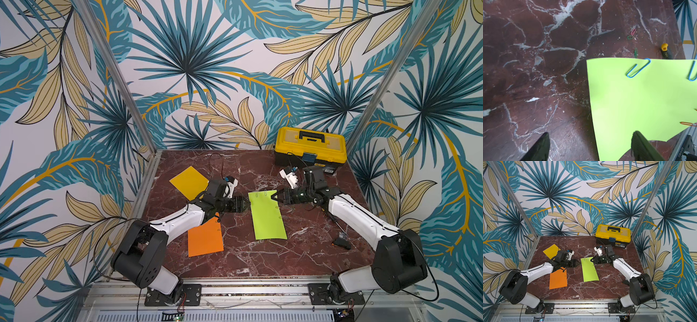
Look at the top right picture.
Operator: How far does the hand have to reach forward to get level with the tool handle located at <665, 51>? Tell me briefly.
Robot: Roughly 0.316 m ahead of the tips.
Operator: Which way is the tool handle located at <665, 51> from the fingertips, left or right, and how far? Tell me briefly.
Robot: Maybe 0.242 m right.
